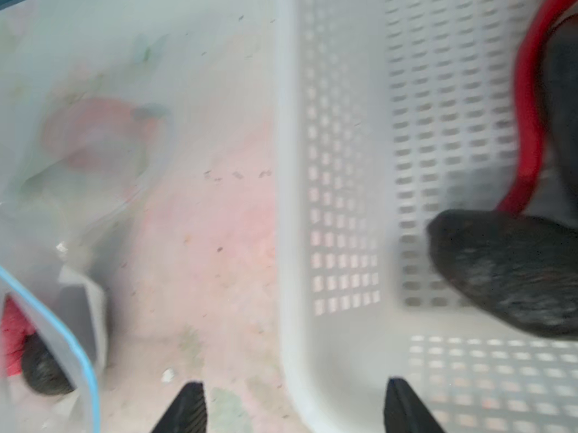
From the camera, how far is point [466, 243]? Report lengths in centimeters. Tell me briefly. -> It's roughly 19.6 cm from the lens.
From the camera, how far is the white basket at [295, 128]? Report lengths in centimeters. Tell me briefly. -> It's roughly 17.9 cm from the lens.
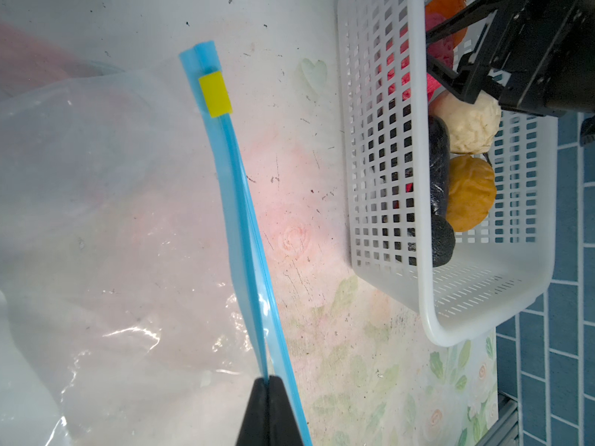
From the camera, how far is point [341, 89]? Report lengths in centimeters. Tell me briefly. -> It's roughly 29.0 cm from the lens.
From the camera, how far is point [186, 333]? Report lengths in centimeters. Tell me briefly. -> It's roughly 18.7 cm from the lens.
